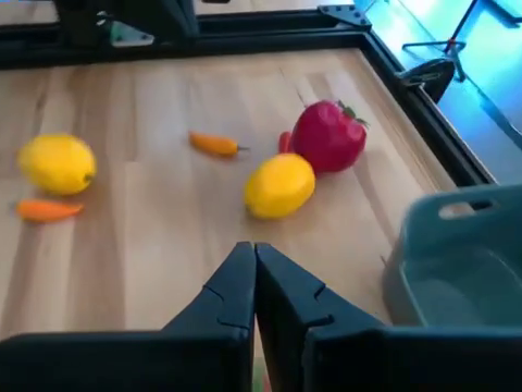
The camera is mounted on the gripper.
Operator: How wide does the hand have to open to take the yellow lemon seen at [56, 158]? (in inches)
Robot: 2.5
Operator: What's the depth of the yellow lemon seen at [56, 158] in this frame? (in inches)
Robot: 11.5
